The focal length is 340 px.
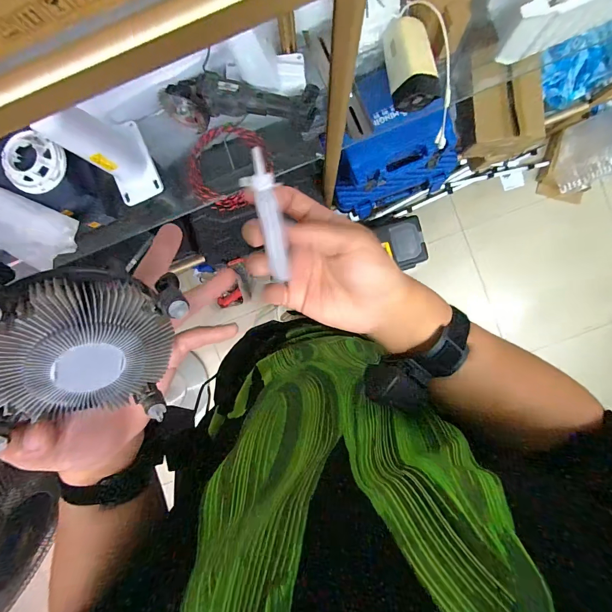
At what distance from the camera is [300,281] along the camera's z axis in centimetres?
28.1

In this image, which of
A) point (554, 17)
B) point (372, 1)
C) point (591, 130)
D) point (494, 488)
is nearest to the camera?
point (494, 488)

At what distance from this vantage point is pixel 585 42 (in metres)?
1.060

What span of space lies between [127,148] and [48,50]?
0.461m

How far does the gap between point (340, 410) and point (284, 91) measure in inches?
28.48

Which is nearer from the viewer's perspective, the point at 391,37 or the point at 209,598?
the point at 209,598

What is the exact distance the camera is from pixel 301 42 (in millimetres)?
739

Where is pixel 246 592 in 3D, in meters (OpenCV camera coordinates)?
(-0.032, 0.153, 0.179)

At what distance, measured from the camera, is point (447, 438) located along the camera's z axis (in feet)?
0.923

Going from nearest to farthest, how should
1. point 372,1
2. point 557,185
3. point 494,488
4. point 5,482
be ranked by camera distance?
point 494,488, point 5,482, point 372,1, point 557,185

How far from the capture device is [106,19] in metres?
0.283

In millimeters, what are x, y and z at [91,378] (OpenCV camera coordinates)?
(-121, 41, 189)

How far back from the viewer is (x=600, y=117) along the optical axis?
1271 mm

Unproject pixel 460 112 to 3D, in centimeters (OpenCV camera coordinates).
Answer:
(47.9, -59.8, 103.5)

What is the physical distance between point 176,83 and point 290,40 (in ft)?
0.870

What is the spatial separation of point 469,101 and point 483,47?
0.128 m

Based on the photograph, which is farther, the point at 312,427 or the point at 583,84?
the point at 583,84

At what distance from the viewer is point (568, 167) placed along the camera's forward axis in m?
1.400

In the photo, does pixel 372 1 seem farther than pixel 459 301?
No

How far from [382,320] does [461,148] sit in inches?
41.59

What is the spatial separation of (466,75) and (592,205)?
960 mm

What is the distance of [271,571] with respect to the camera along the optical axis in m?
0.185

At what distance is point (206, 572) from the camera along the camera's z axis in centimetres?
19.4
